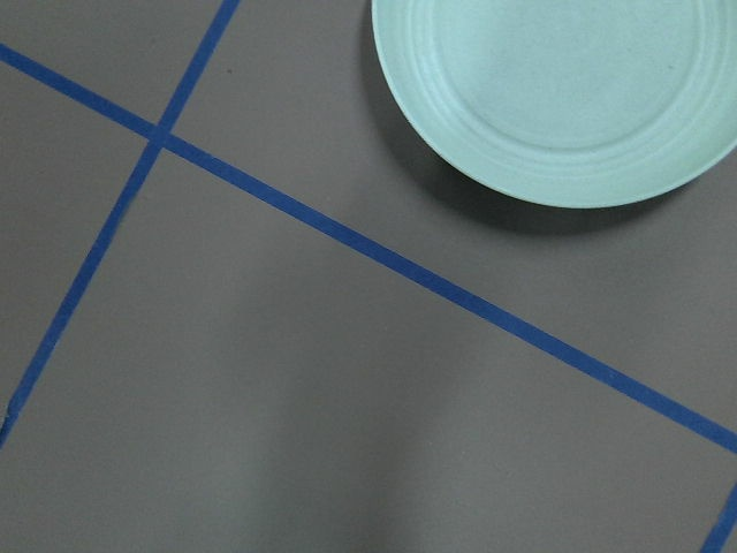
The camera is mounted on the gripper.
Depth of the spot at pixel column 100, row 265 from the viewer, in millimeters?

That's 341 millimeters.

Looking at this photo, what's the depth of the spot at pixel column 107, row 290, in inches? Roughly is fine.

Approximately 13 inches.

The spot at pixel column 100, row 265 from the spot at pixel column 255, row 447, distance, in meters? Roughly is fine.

I'd say 0.15 meters.

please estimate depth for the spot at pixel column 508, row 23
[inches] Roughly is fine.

Close to 13 inches.

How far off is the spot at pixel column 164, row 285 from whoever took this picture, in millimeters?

337 millimeters or so.

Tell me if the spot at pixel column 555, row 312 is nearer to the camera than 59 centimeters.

yes

